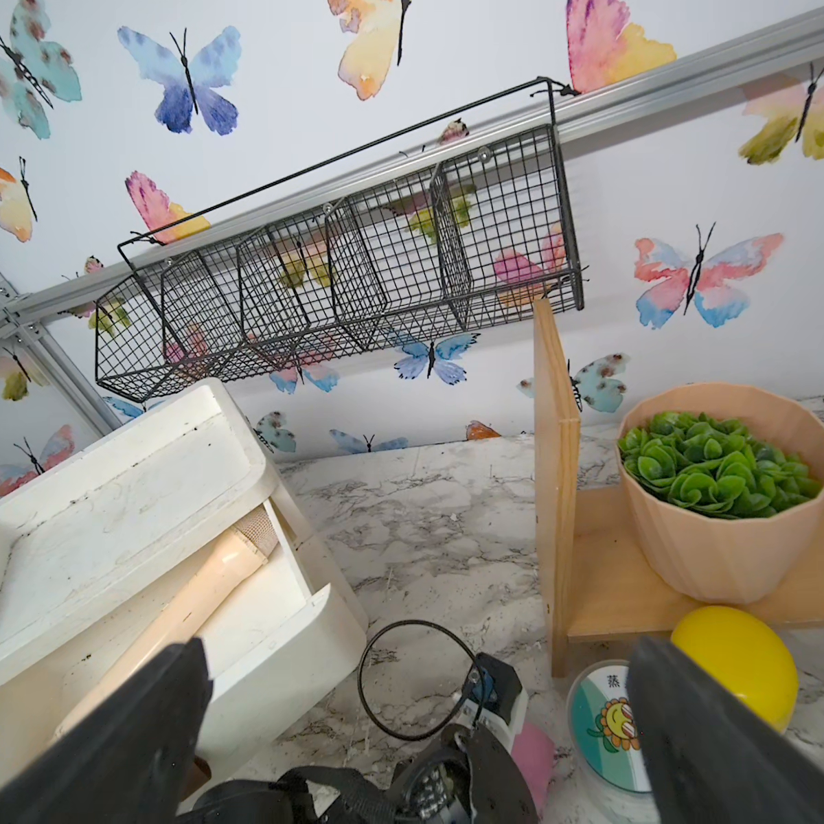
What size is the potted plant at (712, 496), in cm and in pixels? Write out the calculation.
Physical span ≈ 16.3 cm
Edges: (679, 591), (752, 387)
Span in the image = √((752 - 679)² + (591 - 387)²) = 217 px
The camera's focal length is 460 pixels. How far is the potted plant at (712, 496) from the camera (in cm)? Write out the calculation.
Depth = focal length · physical span / span in the image = 460 · 16.3 / 217 = 34.6 cm
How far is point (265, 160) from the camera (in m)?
0.551
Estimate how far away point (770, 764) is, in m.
0.063
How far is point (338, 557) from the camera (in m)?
0.650
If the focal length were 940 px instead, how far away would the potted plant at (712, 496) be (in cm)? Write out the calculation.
Depth = focal length · physical span / span in the image = 940 · 16.3 / 217 = 70.6 cm
